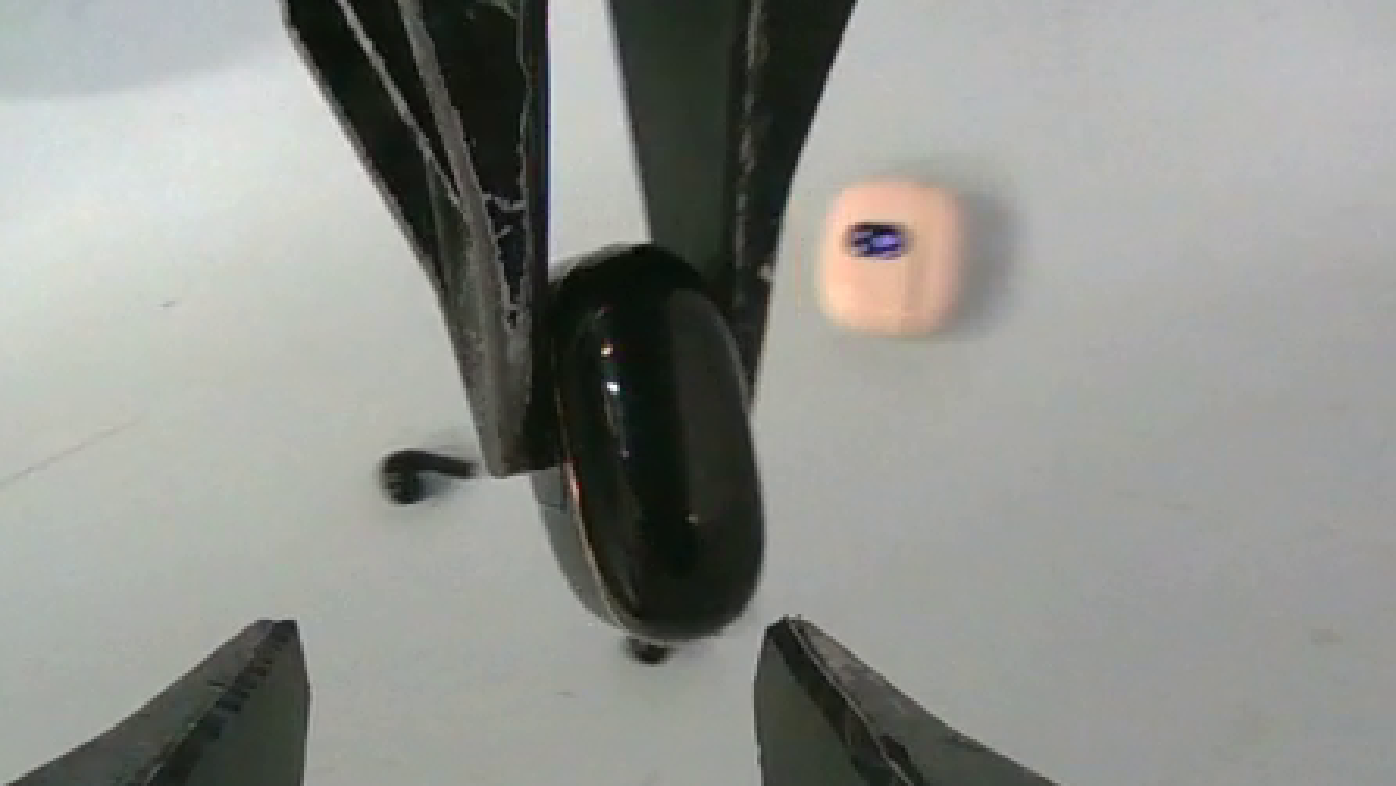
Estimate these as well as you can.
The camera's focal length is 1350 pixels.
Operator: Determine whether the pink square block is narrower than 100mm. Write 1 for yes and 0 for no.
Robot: 1
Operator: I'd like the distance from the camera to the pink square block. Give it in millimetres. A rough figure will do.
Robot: approximately 434mm
